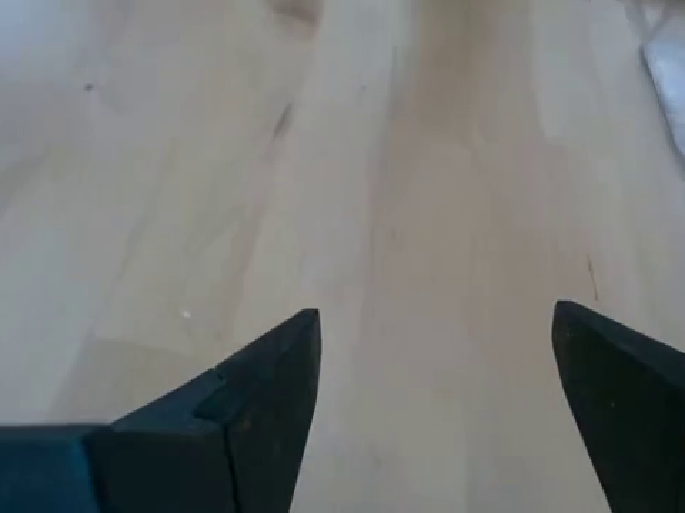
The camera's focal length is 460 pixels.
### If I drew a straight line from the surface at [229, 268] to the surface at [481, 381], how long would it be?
approx. 111 mm

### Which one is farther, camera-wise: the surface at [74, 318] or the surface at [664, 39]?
the surface at [664, 39]

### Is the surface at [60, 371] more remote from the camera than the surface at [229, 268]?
no

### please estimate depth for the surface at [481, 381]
approx. 181 mm

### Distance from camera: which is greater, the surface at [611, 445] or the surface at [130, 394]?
the surface at [130, 394]

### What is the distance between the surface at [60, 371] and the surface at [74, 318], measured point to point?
approx. 18 mm

